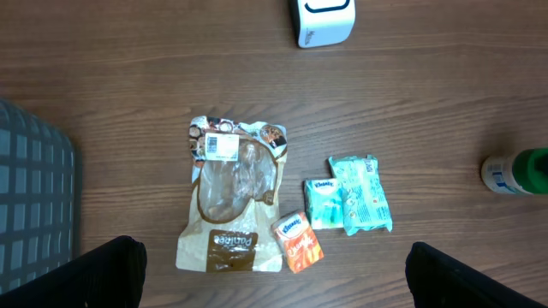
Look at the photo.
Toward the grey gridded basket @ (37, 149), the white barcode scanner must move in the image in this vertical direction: down.
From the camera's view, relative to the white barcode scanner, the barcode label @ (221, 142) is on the left.
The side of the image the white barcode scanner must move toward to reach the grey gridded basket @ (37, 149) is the left.
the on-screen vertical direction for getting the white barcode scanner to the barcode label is down
